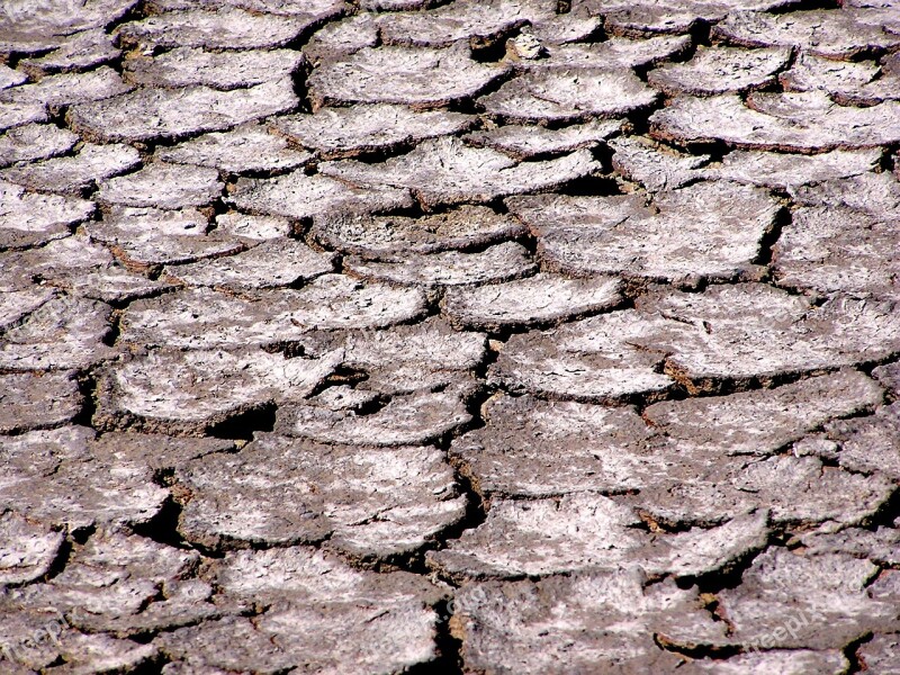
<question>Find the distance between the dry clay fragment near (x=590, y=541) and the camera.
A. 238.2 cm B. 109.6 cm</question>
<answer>B. 109.6 cm</answer>
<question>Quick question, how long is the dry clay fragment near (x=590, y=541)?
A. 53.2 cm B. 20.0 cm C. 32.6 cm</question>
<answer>B. 20.0 cm</answer>
